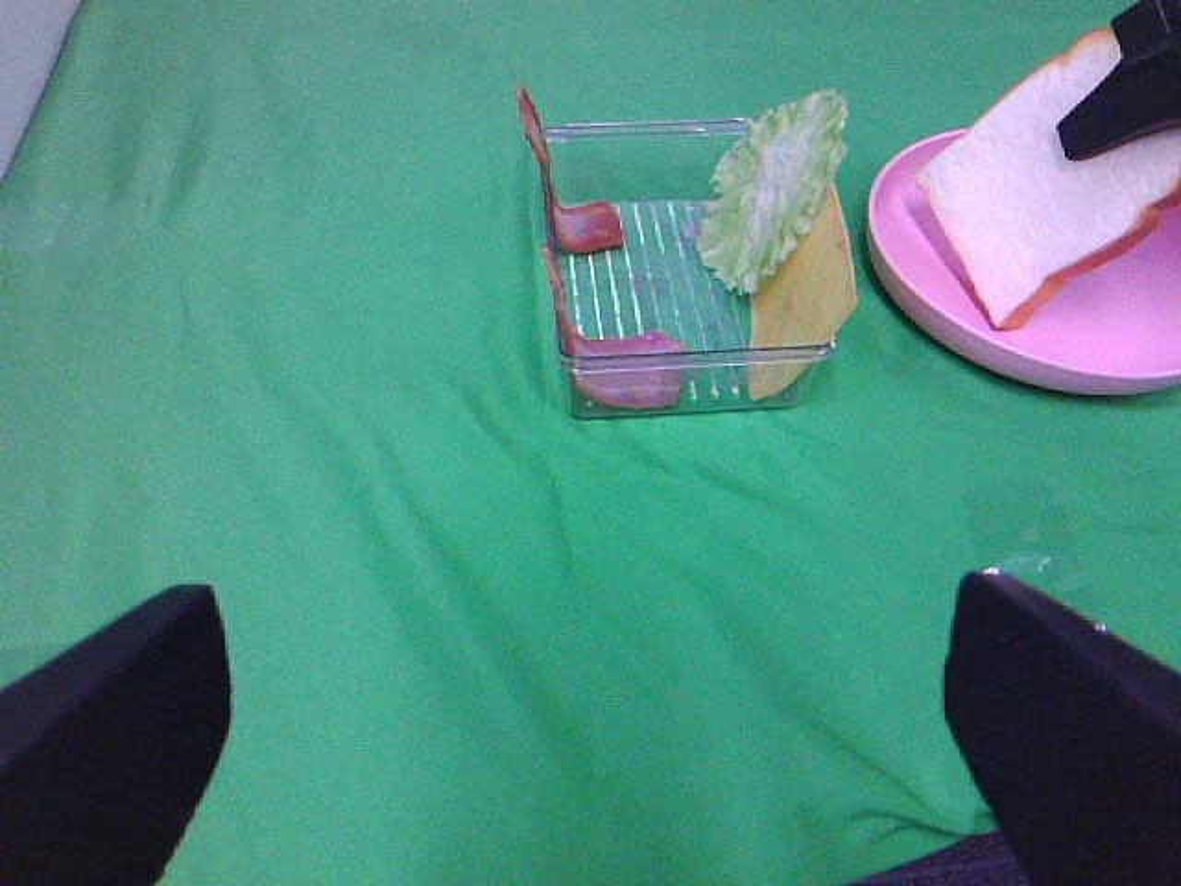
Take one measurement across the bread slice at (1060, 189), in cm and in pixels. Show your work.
Real size ≈ 10.1 cm
Endpoints: (998, 103), (1109, 258)
Size in the image = √((1109 − 998)² + (258 − 103)²) = 191 px
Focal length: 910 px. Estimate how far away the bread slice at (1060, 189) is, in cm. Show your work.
Depth = focal length × real size / size in the image = 910 × 10.1 / 191 = 48.1 cm
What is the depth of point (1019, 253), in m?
0.488
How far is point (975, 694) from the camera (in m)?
0.115
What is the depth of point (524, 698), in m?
0.366
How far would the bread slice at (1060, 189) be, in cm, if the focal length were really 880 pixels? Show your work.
Depth = focal length × real size / size in the image = 880 × 10.1 / 191 = 46.5 cm
